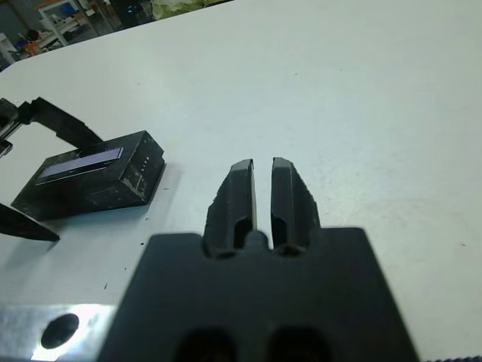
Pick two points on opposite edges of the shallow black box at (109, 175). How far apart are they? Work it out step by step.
Actual span ≈ 12.3 cm
Opposite edges: (14, 199), (164, 162)
Span in the image = √((164 − 14)² + (199 − 162)²) = 154 px
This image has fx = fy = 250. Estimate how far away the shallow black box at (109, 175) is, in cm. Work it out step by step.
Distance = focal length × actual span ÷ span in the image = 250 × 12.3 ÷ 154 = 20.0 cm
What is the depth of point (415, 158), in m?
0.17
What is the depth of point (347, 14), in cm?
36.7
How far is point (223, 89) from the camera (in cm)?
29.8
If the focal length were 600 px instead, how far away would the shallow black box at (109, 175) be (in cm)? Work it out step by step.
Distance = focal length × actual span ÷ span in the image = 600 × 12.3 ÷ 154 = 47.9 cm
